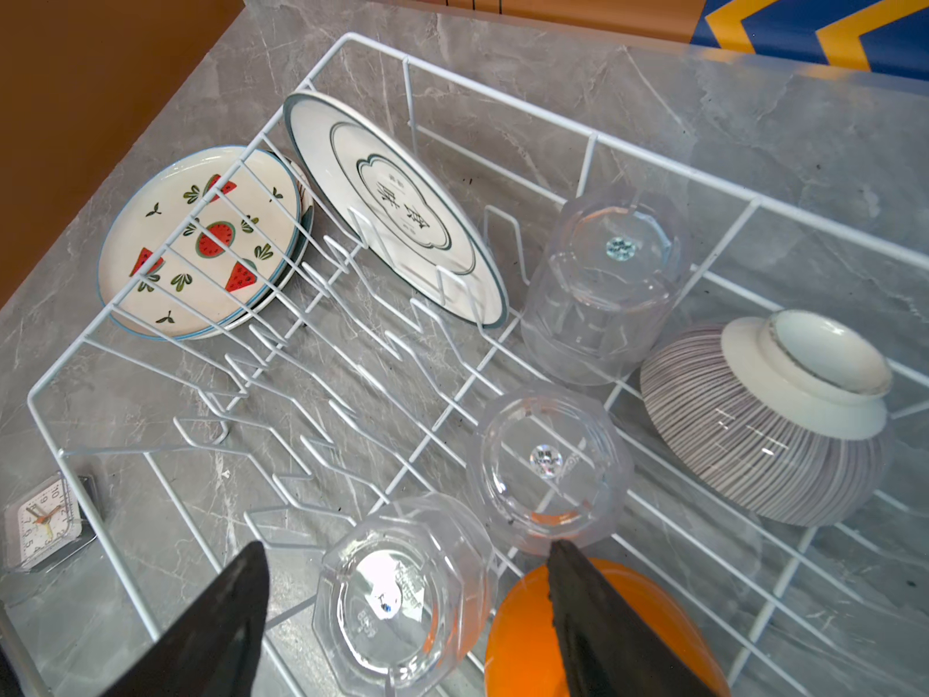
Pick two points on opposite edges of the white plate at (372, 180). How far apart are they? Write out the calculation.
True size ≈ 16.6 cm
Opposite edges: (286, 99), (506, 315)
Size in pixels = √((506 - 286)² + (315 - 99)²) = 308 px
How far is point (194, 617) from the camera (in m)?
0.070
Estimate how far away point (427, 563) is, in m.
0.164
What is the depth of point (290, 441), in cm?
32.3
